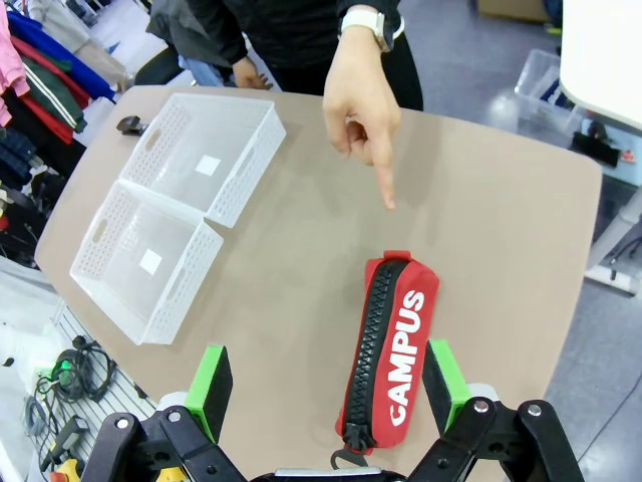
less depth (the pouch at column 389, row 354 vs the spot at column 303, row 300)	The pouch at column 389, row 354.
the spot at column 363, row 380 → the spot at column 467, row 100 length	1635 mm.
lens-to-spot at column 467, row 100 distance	1563 mm.
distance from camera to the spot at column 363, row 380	323 mm.
